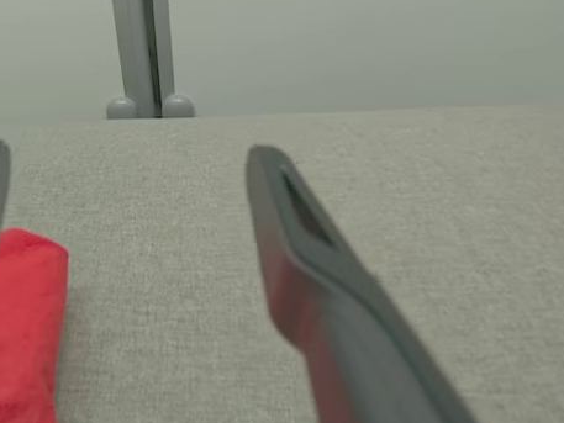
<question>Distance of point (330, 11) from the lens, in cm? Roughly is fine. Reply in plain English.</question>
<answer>The camera is 67 centimeters from point (330, 11).</answer>
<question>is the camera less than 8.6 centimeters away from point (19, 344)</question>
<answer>no</answer>
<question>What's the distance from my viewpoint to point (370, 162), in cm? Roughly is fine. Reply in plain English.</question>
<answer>Depth: 38 centimeters.</answer>
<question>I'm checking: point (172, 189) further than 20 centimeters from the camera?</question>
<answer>yes</answer>
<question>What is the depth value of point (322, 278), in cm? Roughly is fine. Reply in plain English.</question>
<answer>Depth: 8 centimeters.</answer>
